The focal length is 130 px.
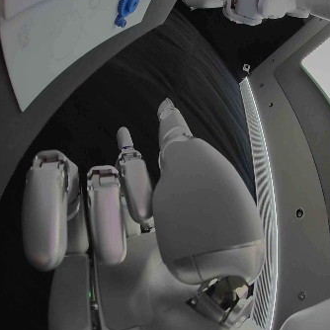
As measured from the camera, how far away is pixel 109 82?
59.0 cm

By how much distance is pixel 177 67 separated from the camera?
1.049 metres

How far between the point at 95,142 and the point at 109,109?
155 mm

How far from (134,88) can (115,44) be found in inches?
15.67

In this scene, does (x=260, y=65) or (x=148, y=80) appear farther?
(x=260, y=65)

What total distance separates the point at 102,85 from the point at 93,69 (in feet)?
1.108

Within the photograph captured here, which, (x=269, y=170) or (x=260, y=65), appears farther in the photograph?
(x=260, y=65)

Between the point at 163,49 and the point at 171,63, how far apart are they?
152 mm

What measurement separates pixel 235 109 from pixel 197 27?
1.746 meters

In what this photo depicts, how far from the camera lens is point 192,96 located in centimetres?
104.4

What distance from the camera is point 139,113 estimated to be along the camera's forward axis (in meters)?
0.655

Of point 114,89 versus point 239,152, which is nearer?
point 114,89

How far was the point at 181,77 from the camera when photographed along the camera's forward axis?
1034mm

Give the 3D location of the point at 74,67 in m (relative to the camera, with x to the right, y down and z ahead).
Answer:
(-0.177, -0.150, 0.195)

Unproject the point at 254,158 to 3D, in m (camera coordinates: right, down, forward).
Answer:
(1.246, -0.056, 1.614)

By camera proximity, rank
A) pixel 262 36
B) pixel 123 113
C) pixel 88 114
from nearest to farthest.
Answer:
1. pixel 88 114
2. pixel 123 113
3. pixel 262 36

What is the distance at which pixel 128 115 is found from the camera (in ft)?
1.997

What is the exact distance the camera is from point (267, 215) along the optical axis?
1.148 meters

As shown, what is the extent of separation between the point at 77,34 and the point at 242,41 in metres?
3.456

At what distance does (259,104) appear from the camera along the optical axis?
1.978 meters

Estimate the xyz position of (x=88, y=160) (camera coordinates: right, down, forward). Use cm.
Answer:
(-28.3, -1.0, 44.3)

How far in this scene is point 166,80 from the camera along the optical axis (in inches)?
34.93

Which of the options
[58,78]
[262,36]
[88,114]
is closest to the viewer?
[58,78]
